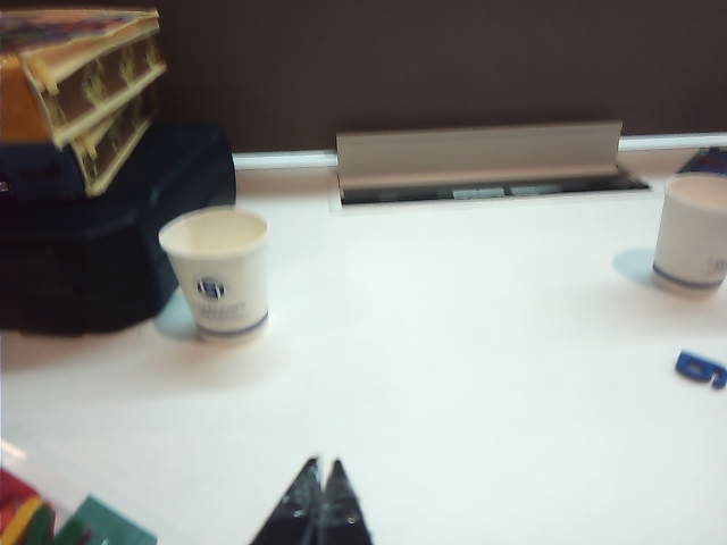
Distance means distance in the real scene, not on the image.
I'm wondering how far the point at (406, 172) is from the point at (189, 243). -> about 36 centimeters
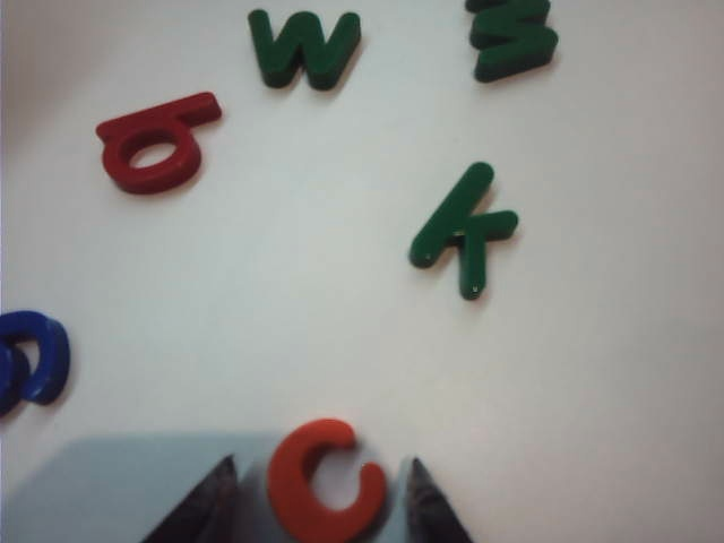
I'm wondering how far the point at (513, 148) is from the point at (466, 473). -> about 8 centimeters
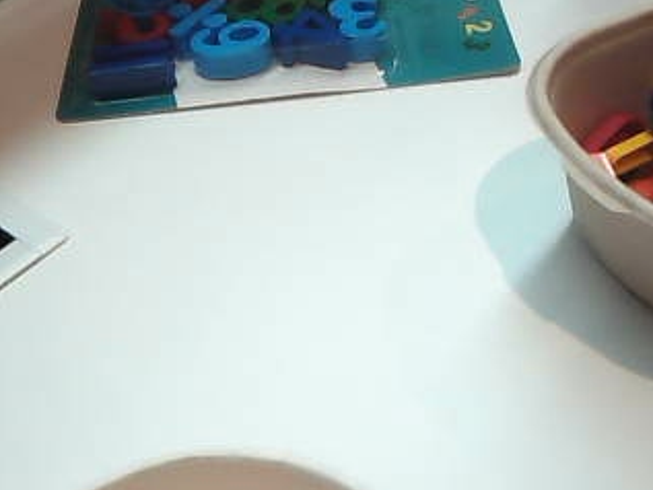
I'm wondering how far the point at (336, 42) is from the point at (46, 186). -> about 12 centimeters
